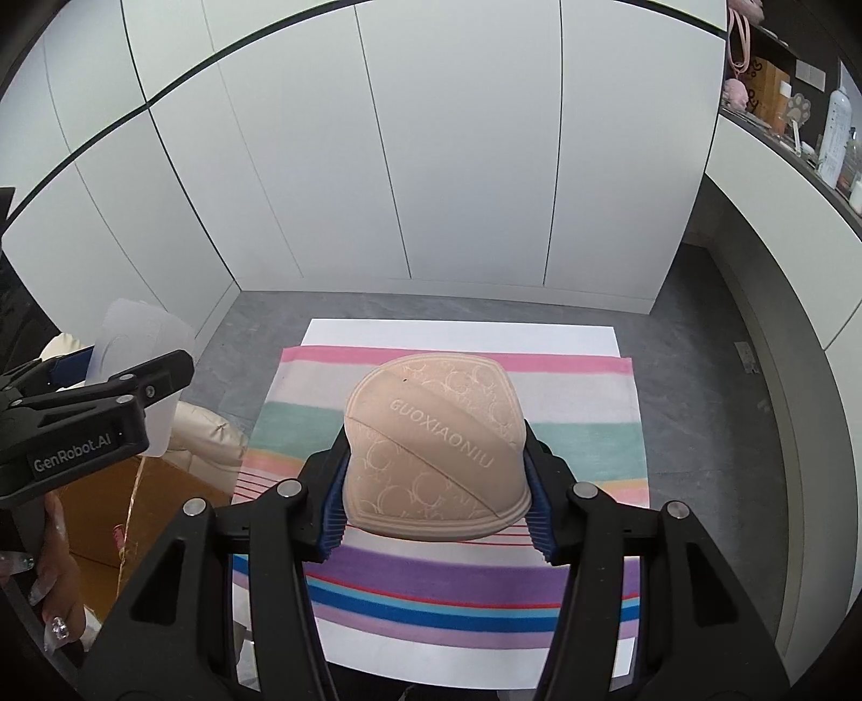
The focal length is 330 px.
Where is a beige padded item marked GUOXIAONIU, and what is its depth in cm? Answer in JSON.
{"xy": [437, 453], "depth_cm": 9.1}
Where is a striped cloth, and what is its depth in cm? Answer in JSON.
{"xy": [582, 448], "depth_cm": 39.7}
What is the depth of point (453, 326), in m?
0.549
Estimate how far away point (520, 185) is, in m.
0.819
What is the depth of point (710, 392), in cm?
83.6
